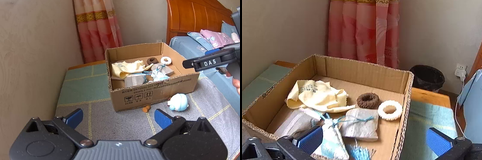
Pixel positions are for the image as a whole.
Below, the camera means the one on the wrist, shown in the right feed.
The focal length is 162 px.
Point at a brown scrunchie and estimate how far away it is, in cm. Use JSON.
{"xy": [368, 100], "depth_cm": 35.8}
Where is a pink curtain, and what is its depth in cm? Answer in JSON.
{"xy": [364, 7], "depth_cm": 69.9}
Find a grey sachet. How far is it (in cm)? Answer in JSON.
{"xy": [362, 126], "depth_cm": 27.5}
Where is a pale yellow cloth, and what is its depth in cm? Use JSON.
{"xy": [315, 96], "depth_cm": 32.5}
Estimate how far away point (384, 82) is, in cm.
39.1
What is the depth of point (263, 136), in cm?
19.2
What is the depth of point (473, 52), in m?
1.047
